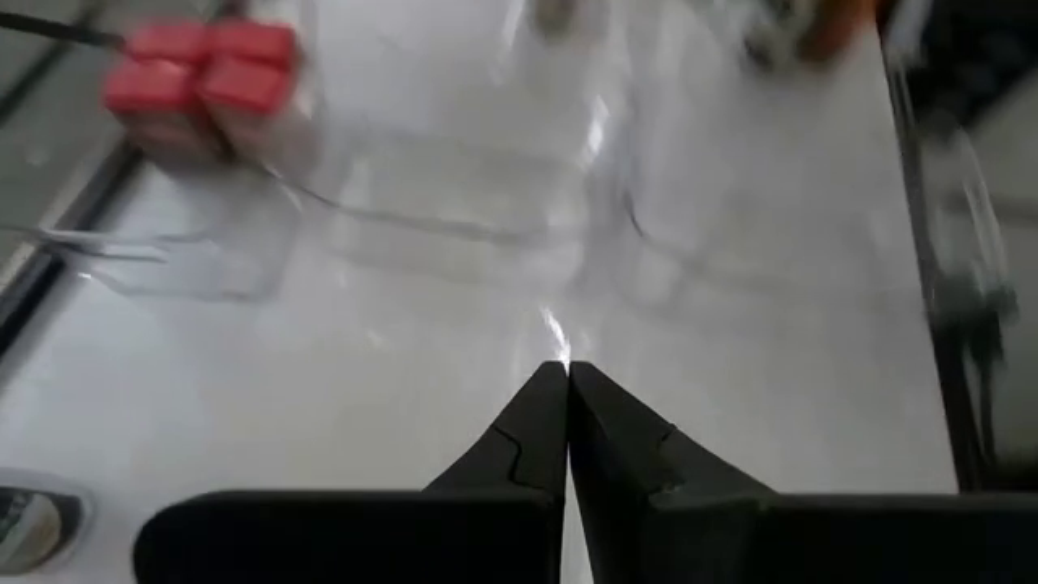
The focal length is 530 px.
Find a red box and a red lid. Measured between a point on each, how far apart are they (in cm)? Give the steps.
Red box: at (153, 103), depth ≈ 40.3 cm
Red lid: at (253, 41), depth ≈ 43.6 cm
Difference across the image ≈ 8.9 cm
Depth difference = 43.6 - 40.3 = 3.3 cm
Distance = √(difference across the image² + depth difference²) = √(8.9² + 3.3²) = 9.5 cm
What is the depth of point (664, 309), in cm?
44.1
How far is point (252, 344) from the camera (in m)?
0.41
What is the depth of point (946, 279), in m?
0.45
